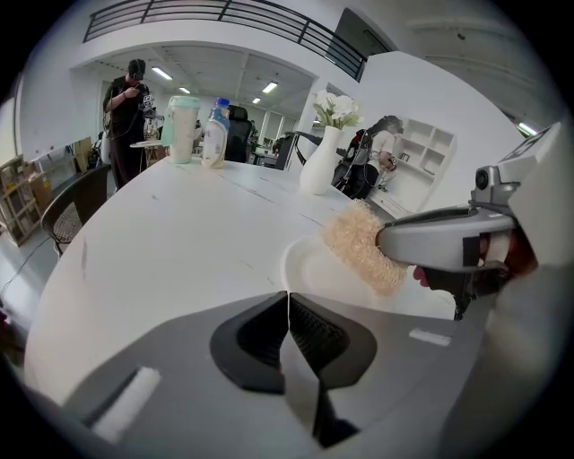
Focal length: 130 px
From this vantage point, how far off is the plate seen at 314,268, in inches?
I'd say 6.3 inches.
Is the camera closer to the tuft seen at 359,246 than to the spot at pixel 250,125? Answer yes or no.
yes
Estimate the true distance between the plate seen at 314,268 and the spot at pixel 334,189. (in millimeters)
roughly 497 millimeters
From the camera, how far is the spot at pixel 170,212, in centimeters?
Estimated at 16.4 centimeters.
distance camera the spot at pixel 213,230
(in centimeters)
Roughly 16.5 centimeters.
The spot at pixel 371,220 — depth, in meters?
Roughly 0.107 meters from the viewpoint.
